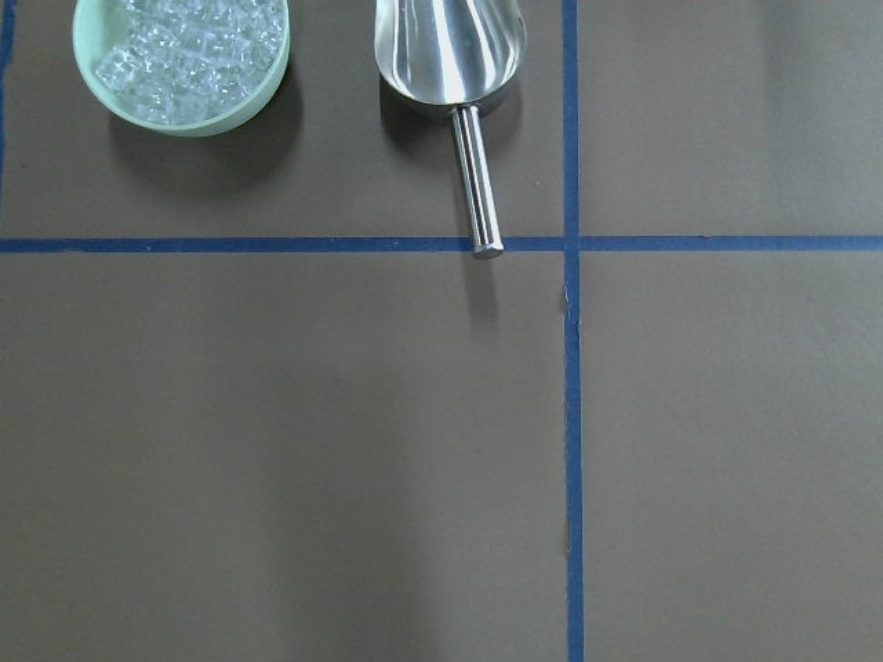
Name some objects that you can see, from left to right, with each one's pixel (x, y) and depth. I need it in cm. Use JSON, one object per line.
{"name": "light green bowl", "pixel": [98, 25], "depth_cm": 40.5}
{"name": "metal scoop", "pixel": [455, 59], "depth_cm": 41.3}

